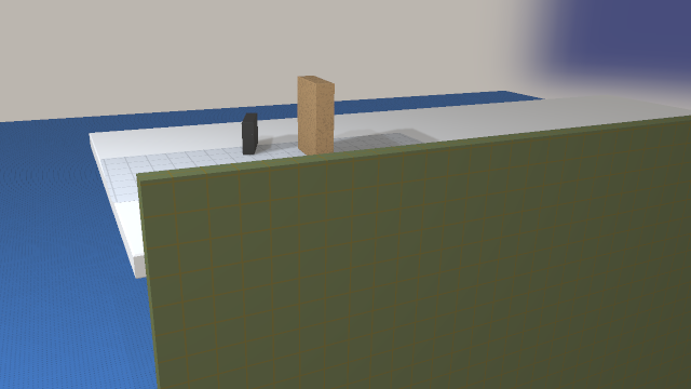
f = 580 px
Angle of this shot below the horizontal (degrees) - 19 deg
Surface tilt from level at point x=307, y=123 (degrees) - 90 deg
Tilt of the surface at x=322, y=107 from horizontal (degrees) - 90 deg
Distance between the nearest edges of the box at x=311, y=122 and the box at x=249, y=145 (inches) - 3.1 inches
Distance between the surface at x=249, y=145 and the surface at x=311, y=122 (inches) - 4.9 inches
